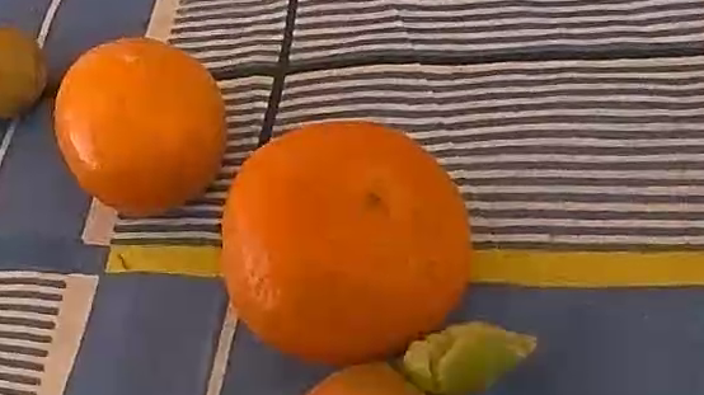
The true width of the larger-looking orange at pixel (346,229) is four centimetres.
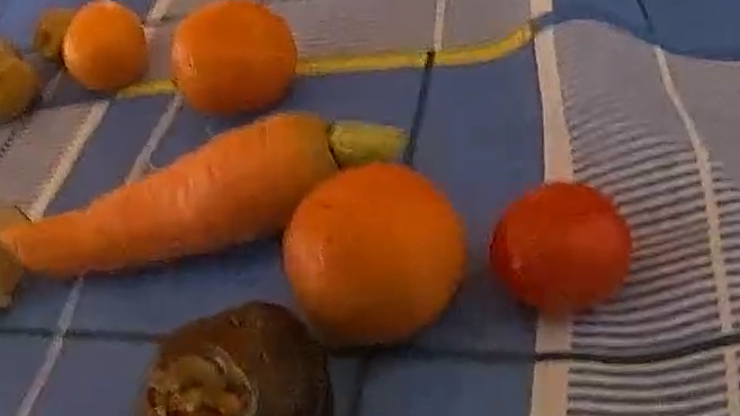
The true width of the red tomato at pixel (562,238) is three centimetres.
